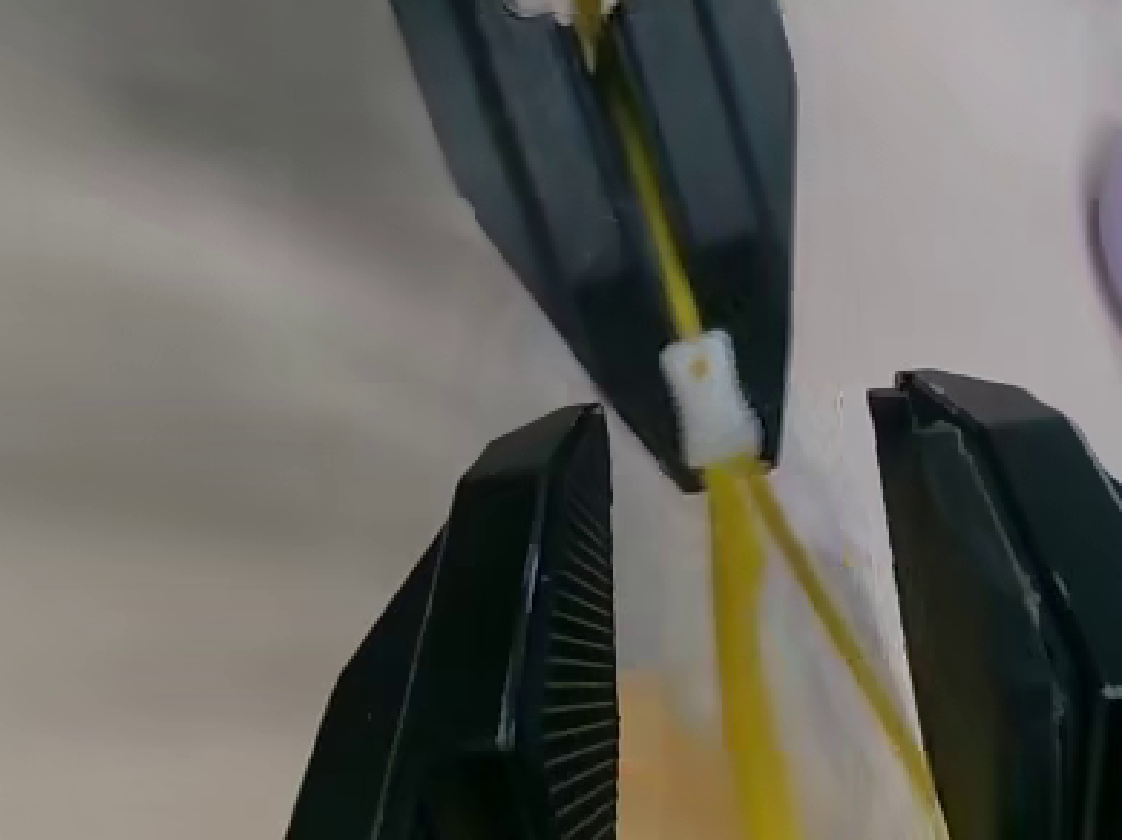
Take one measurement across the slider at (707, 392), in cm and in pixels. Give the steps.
True span ~ 1.3 cm
Edge pixels: (691, 340), (728, 461)
Span in the image = sqrt((728 - 691)**2 + (461 - 340)**2) = 127 px
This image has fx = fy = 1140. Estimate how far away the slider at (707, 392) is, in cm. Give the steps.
Distance = focal length * true span / span in the image = 1140 * 1.3 / 127 = 11.7 cm
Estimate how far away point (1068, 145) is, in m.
0.482
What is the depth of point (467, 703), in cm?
6.5
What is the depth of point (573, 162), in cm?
11.5
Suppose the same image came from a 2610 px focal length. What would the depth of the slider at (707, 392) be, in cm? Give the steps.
Distance = focal length * true span / span in the image = 2610 * 1.3 / 127 = 26.7 cm
